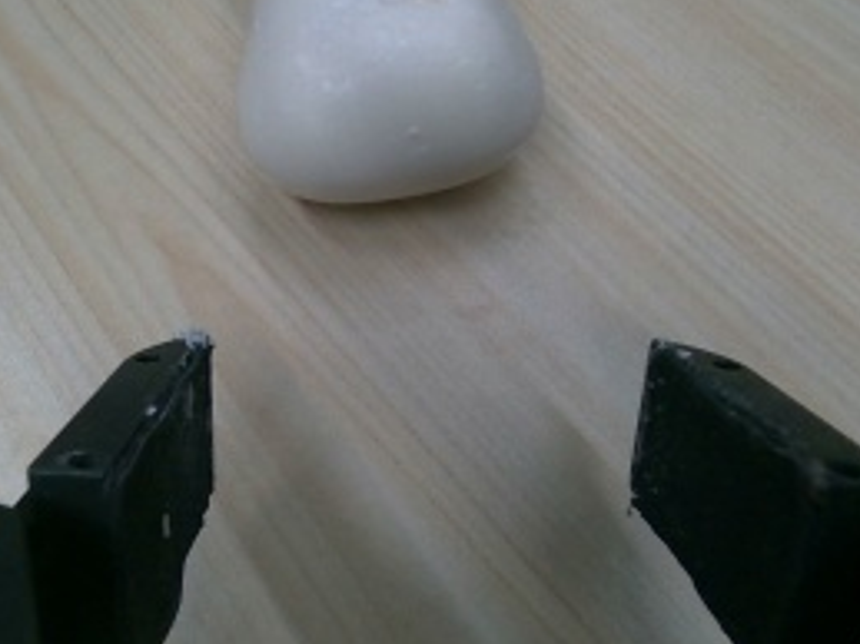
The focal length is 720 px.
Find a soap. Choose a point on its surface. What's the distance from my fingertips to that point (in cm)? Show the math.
Where the fingertips would meet: pixel (411, 373), depth ≈ 11.2 cm
Soap: pixel (393, 68), depth ≈ 11.0 cm
Ahead = object depth − fingertip depth = 11.0 − 11.2 = -0.2 cm
Right of the fingertips ≈ -0.3 cm
Down from the fingertips ≈ -4.7 cm
Distance = √(ahead² + right² + down²) = √((-0.2)² + (-0.3)² + (-4.7)²) = 4.7 cm
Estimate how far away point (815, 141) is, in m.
0.140
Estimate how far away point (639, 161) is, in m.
0.139
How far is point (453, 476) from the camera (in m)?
0.120
